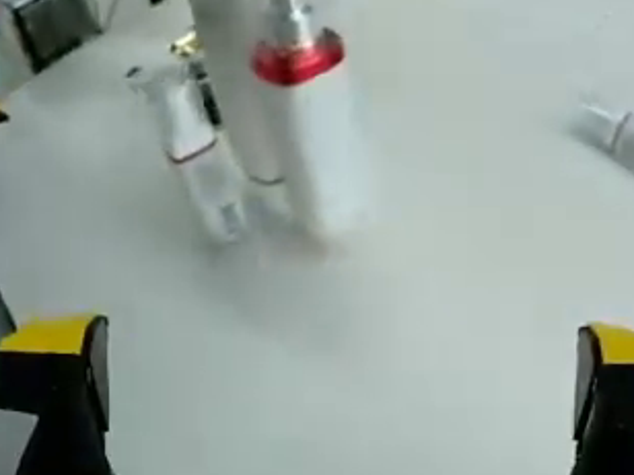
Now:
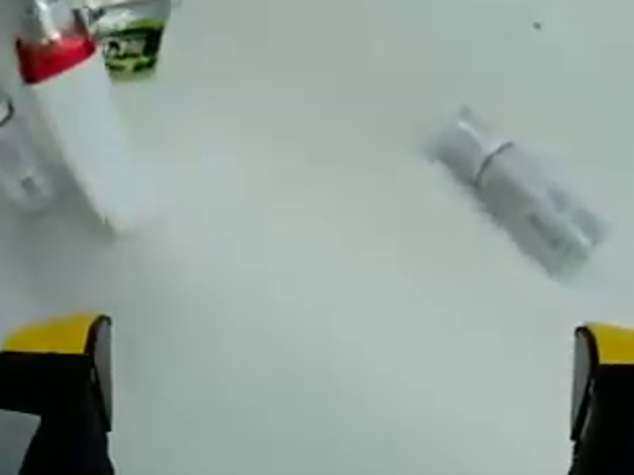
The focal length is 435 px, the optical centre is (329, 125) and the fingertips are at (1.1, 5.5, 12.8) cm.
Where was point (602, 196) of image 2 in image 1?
out of view
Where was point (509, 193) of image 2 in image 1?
out of view
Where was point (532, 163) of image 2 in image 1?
out of view
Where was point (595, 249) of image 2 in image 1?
out of view
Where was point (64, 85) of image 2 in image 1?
[318, 86]
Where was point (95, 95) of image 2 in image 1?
[339, 98]
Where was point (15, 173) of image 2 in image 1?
[216, 200]
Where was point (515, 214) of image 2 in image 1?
out of view
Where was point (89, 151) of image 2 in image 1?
[329, 154]
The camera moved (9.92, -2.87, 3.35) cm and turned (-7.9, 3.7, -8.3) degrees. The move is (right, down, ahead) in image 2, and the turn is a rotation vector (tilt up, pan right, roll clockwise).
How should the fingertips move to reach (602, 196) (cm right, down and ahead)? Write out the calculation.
Match in image 1: out of view, so can't triangulate
Depth ≈ 25.7 cm
Right of the camera ≈ 19.0 cm
Down from the camera ≈ 4.9 cm
Offset = (right, down, depth) - fingertips = (19.0, 4.9, 25.7) - (1.1, 5.5, 12.8) = (17.9, -0.6, 12.9) cm
Would closing now pinch that exact spot? no
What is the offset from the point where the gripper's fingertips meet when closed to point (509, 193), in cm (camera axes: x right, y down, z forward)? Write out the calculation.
Match in image 1: out of view, so can't triangulate
Depth ≈ 23.8 cm
Right of the camera ≈ 10.5 cm
Down from the camera ≈ 4.0 cm
Offset = (right, down, depth) - fingertips = (10.5, 4.0, 23.8) - (1.1, 5.5, 12.8) = (9.4, -1.5, 11.0) cm
Would closing now pinch that exact spot? no
